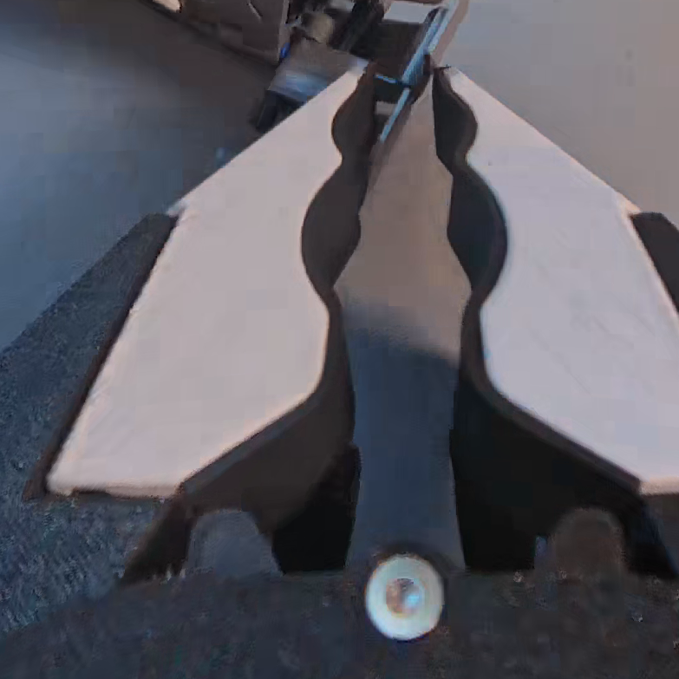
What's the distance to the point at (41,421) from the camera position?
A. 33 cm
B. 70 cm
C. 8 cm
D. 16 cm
C
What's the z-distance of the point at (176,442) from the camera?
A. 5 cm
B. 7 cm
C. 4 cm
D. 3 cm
B
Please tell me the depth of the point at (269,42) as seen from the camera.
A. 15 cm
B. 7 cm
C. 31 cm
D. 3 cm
A
